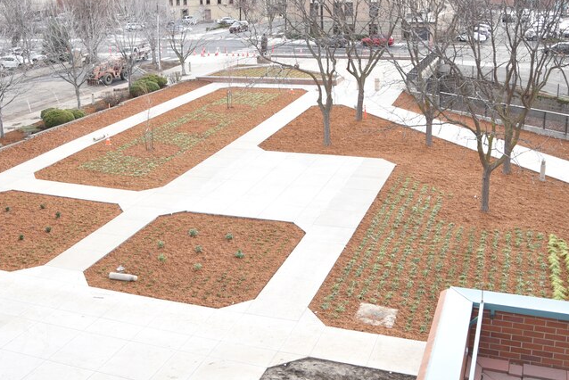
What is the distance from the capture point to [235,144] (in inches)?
820

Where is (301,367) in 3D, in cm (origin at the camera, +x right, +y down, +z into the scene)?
(24, 255, 935)

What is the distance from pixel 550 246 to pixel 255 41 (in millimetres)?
15735

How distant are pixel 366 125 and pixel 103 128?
32.1 ft

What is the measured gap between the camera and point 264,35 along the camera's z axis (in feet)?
98.3

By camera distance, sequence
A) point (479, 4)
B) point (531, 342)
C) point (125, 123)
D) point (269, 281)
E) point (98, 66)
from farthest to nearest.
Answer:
point (98, 66), point (125, 123), point (479, 4), point (269, 281), point (531, 342)

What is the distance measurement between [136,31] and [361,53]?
14.2 metres

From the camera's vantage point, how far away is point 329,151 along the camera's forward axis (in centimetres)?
1998

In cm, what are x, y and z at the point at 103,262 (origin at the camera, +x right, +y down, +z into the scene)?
(-363, 146, 1262)

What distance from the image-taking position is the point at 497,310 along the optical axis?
575 centimetres

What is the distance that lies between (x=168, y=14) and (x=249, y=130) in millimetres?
21670

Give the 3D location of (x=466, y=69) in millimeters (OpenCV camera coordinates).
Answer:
(8118, -5413, 28382)

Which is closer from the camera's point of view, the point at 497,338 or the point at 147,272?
the point at 497,338

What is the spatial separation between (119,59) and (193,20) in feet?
82.9

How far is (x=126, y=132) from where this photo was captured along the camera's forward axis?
893 inches

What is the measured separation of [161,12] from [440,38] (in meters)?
27.2

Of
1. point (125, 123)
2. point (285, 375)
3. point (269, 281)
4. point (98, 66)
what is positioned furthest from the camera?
point (98, 66)

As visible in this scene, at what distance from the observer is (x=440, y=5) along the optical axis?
1685 cm

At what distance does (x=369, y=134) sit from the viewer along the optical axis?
71.4 feet

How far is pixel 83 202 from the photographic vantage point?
1588cm

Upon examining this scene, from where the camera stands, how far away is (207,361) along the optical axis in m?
9.44

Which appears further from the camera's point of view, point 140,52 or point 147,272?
point 140,52
